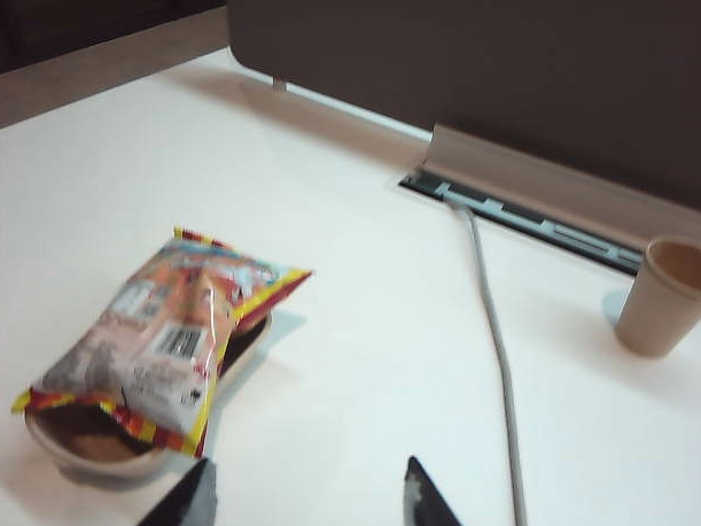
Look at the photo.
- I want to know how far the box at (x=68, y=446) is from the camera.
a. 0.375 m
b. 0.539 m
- a. 0.375 m
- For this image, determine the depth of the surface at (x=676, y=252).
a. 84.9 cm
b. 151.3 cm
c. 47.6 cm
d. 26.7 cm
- c. 47.6 cm
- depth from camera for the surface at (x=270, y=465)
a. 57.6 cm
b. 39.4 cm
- b. 39.4 cm
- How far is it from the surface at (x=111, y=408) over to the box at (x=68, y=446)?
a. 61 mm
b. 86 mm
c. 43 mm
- a. 61 mm
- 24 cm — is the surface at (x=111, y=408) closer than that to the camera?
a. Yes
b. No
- b. No
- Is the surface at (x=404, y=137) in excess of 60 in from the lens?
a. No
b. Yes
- a. No
